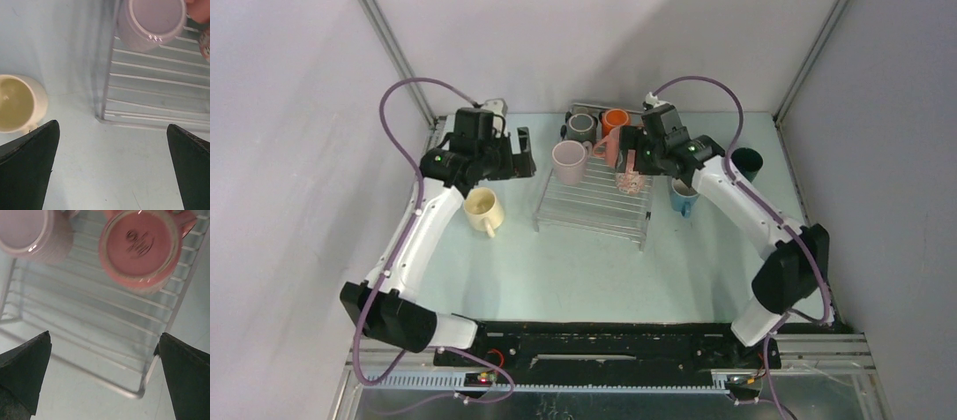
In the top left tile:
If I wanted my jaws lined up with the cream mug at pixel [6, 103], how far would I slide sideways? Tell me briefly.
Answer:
That's 207 mm left.
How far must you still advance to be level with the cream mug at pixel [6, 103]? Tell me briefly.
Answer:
Approx. 154 mm.
